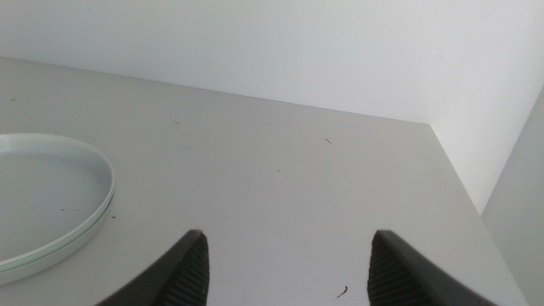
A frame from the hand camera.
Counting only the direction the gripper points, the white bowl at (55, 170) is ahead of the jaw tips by 10.2 in.
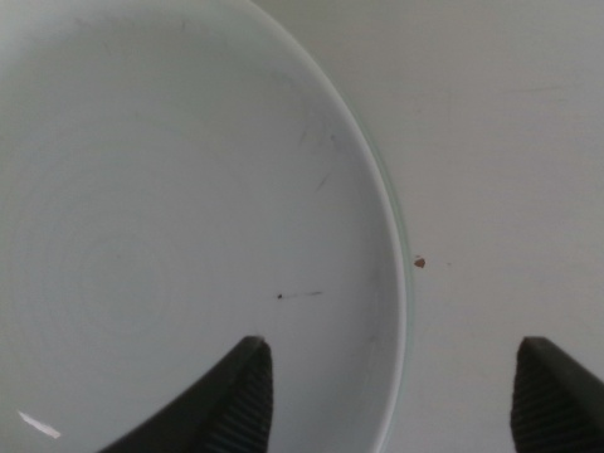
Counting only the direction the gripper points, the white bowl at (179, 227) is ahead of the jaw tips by 2.5 in.
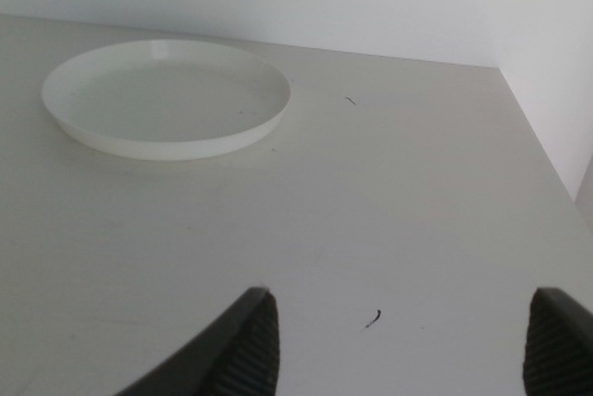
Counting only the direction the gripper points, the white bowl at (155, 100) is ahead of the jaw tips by 14.5 in.
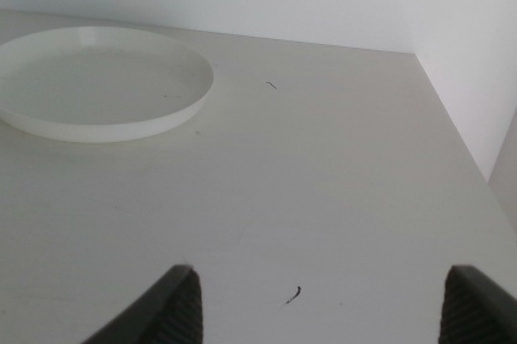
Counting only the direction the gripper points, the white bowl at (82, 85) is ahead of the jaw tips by 14.5 in.
